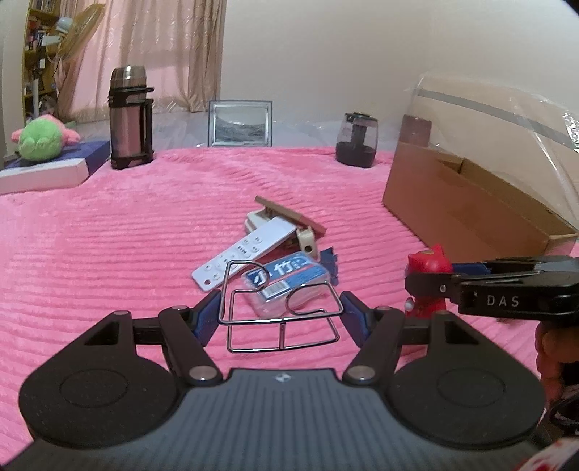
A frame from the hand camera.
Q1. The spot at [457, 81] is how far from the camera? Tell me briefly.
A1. I'd estimate 114.1 centimeters.

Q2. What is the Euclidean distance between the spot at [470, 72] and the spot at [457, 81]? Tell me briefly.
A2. 11.2 centimeters

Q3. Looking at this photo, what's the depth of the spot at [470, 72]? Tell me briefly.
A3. About 103.9 centimeters.

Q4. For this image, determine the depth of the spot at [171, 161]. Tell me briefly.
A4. Somewhere near 66.5 centimeters.

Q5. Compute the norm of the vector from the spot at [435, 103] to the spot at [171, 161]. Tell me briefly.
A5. About 152.9 centimeters.

